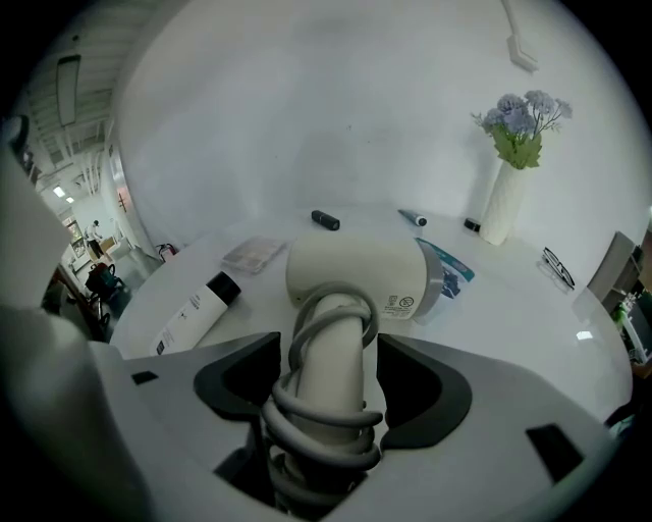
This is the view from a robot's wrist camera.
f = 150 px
The hair dryer near [351, 273] is at a depth of 3.8 inches.
Pixel [396, 300] is at a depth of 3.8 inches.
Pixel [368, 262] is at a depth of 3.7 inches.
